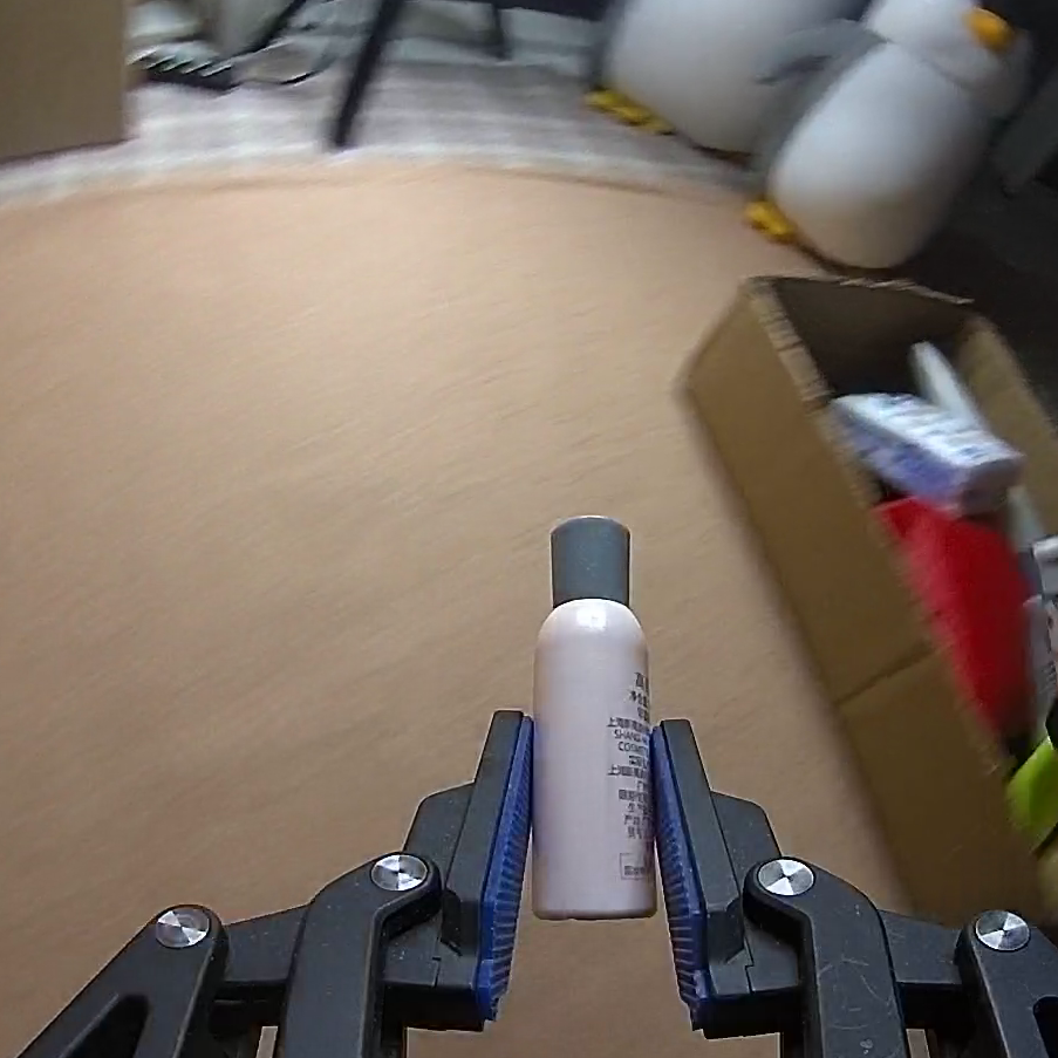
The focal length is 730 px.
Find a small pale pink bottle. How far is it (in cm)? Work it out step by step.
Pixel: (594, 744)
Edge pixels: (534, 718), (652, 718)
Span in pixels = 652 − 534 = 118 px
Actual span ≈ 1.9 cm
Depth = focal length × actual span / span in pixels = 730 × 1.9 / 118 = 11.8 cm
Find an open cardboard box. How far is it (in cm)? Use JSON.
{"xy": [805, 451], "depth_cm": 23.4}
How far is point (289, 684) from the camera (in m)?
0.178
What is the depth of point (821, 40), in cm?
33.1
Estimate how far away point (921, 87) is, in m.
0.311
